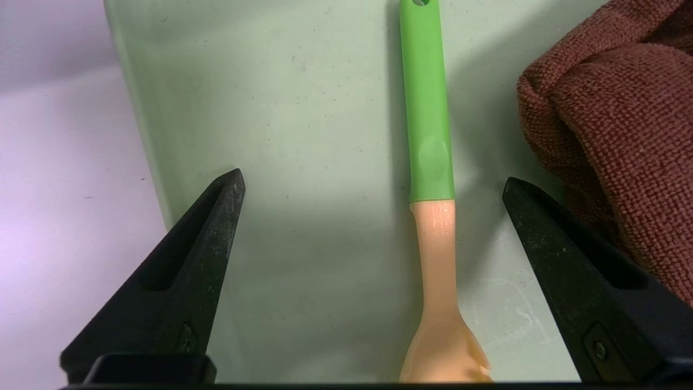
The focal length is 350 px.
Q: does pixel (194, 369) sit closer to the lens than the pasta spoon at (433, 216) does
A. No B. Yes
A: B
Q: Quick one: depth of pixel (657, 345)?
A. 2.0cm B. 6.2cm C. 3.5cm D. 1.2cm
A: B
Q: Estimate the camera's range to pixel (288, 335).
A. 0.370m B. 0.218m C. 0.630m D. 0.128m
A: D
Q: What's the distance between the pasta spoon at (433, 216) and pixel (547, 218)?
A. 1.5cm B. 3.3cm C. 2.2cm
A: B
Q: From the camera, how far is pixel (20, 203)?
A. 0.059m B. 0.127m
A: B
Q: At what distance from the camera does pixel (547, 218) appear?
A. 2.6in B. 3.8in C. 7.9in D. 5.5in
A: B
